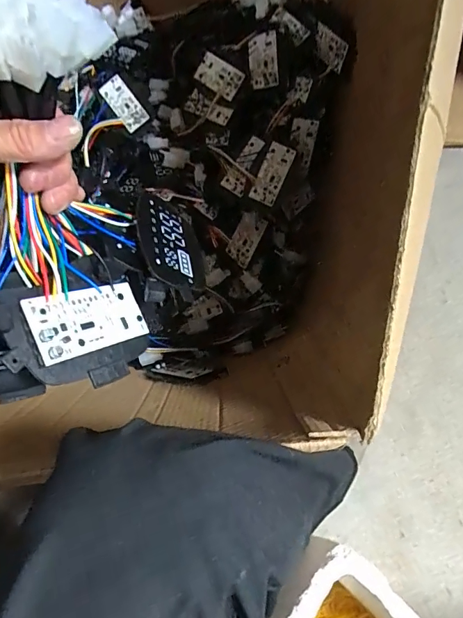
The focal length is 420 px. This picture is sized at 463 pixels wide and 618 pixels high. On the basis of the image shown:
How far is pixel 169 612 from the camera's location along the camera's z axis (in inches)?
6.41

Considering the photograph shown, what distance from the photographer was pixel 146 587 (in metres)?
0.16

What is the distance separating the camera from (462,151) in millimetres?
908

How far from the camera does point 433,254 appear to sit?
0.81m

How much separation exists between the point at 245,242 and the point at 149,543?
48.5cm

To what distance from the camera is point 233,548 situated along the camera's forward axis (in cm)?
17.7

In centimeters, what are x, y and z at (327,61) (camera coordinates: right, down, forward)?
(13.0, -33.4, 57.4)

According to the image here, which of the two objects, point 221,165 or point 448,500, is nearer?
point 221,165

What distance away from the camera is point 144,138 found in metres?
0.62

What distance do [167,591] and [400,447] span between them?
2.012ft

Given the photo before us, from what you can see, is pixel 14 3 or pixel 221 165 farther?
pixel 221 165

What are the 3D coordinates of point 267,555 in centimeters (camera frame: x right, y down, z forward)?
(1.7, 11.3, 19.5)

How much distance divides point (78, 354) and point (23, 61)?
0.15 metres

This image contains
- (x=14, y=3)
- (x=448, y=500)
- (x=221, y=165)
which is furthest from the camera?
(x=448, y=500)

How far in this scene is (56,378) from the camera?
0.24m

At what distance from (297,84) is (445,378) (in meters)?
0.53

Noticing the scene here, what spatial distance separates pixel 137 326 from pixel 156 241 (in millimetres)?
65

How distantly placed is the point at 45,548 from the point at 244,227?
1.604 feet

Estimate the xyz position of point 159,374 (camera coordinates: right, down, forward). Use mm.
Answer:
(-93, 85, 550)

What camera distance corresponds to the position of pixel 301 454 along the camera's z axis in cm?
29.0

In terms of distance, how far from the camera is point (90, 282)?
270 mm

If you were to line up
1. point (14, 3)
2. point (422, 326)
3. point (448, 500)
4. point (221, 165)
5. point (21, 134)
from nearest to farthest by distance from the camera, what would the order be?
point (14, 3), point (21, 134), point (221, 165), point (448, 500), point (422, 326)
